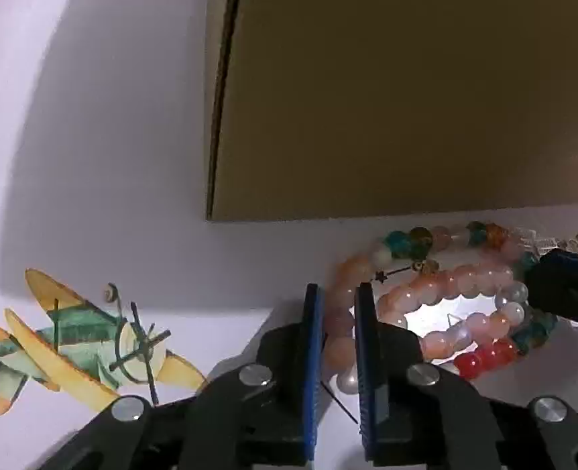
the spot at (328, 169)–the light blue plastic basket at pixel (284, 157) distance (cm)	not found
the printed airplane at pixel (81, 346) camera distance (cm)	10.8
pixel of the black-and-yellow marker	not found
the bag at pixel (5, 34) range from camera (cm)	not in the image
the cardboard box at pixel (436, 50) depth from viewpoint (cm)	7.6
